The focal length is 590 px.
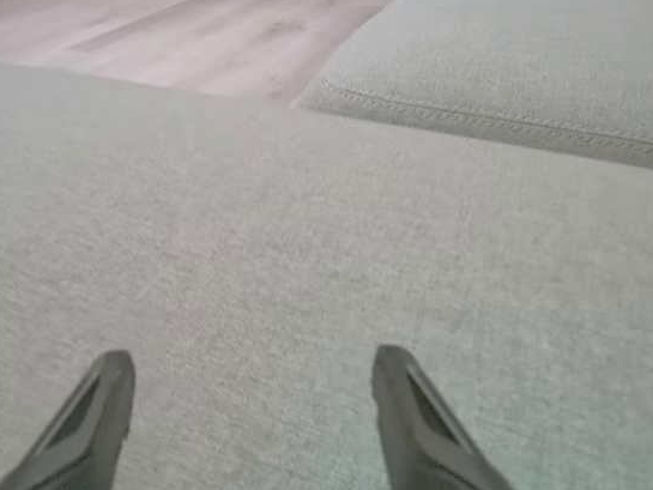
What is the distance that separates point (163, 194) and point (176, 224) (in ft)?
0.076

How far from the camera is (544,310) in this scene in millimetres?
175

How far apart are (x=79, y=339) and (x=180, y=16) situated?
2052mm

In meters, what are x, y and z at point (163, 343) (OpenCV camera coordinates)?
(-0.042, 0.025, 0.148)

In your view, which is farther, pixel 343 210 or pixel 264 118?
pixel 264 118

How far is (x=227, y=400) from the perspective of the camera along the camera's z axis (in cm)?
13.4

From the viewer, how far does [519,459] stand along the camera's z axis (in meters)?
0.130

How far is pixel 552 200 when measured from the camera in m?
0.243

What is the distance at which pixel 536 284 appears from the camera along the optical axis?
7.35 inches

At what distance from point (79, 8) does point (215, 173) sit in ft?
6.908

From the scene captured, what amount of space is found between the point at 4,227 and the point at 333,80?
14.35 inches

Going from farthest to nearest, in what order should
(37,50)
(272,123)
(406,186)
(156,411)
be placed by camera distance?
1. (37,50)
2. (272,123)
3. (406,186)
4. (156,411)

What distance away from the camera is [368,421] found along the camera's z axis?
13.4 centimetres

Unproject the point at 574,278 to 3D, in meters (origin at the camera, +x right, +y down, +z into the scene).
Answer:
(0.075, 0.011, 0.192)

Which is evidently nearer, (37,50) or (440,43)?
(440,43)

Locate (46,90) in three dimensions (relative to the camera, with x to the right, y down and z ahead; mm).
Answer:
(-154, -86, 319)

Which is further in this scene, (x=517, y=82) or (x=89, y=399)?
(x=517, y=82)

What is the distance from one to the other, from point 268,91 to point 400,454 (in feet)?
4.700

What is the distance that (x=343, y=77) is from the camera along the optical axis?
20.03 inches

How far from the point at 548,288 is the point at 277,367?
89 millimetres

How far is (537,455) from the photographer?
0.131 metres

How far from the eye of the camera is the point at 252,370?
0.469 feet

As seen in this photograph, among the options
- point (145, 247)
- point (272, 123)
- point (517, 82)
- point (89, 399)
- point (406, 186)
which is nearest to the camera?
point (89, 399)
